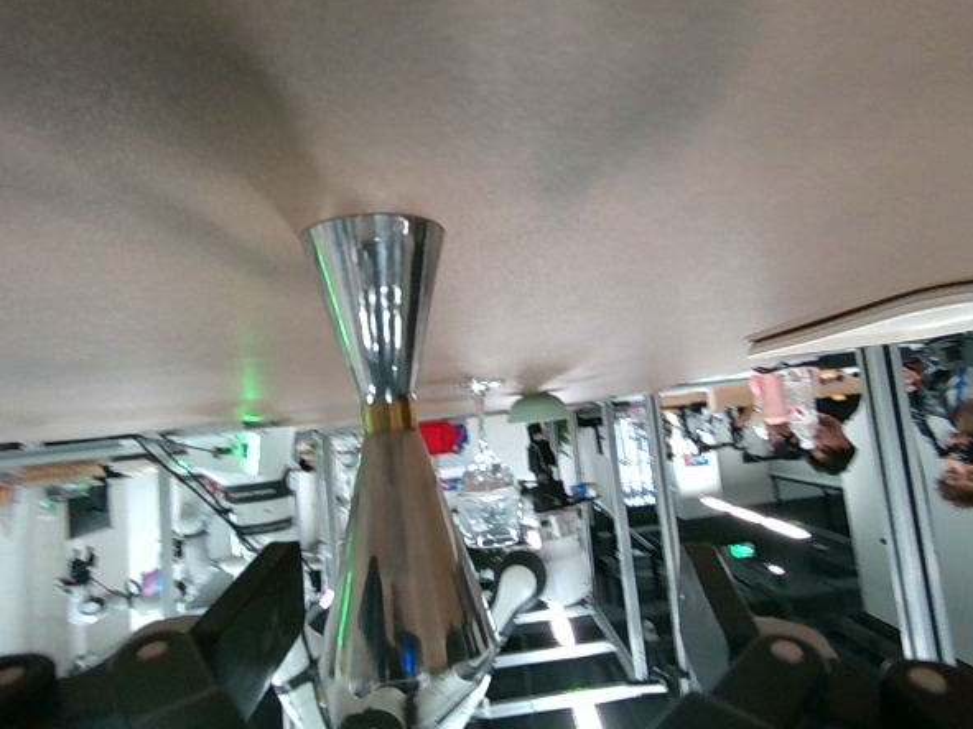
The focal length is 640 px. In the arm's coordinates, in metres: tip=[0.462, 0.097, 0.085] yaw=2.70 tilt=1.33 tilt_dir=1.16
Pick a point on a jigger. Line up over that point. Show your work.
Jigger: at (387, 482)
Going straight down, the gripper lands at: (491, 582)
Offset right in the image ≈ -0.022 m
Offset up in the image ≈ 0.005 m
Image right, in the arm's axes = (cos(yaw), sin(yaw)) = (cos(2.70), sin(2.70)) = (-0.904, 0.427)
Image up, in the arm's axes = (-sin(yaw), cos(yaw)) = (-0.427, -0.904)
Move = offset right × image right + offset up × image up = -0.022 × (-0.904, 0.427) + 0.005 × (-0.427, -0.904) = (0.018, -0.014) m
Goal = tip + move = (0.462, 0.097) + (0.018, -0.014) = (0.480, 0.083) m
Distance to move = √(0.018² + (-0.014)²) = 0.023 m
Lined up already (within 0.02 m)? 0.023 ≥ 0.02, so no
